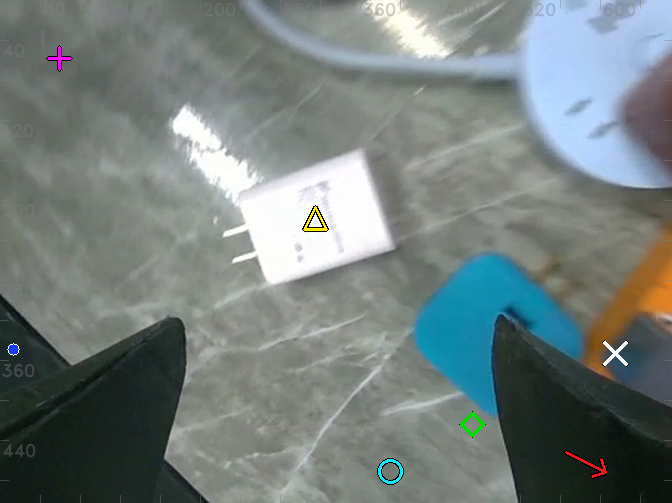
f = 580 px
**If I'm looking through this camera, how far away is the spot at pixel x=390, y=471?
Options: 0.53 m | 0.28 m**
0.28 m

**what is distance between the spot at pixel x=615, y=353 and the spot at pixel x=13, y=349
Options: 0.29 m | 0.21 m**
0.29 m

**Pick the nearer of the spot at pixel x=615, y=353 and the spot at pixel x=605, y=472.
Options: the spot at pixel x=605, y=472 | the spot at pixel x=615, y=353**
the spot at pixel x=605, y=472

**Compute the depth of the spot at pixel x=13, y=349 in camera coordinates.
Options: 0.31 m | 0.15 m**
0.31 m

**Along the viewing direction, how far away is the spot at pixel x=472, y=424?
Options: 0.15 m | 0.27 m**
0.27 m

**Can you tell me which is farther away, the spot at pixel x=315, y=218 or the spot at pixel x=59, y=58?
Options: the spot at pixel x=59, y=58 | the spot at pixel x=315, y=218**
the spot at pixel x=59, y=58

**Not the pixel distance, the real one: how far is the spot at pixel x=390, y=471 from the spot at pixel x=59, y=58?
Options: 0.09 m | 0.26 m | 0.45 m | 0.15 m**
0.26 m

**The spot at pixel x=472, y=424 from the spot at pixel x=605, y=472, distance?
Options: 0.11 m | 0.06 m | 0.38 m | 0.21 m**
0.21 m

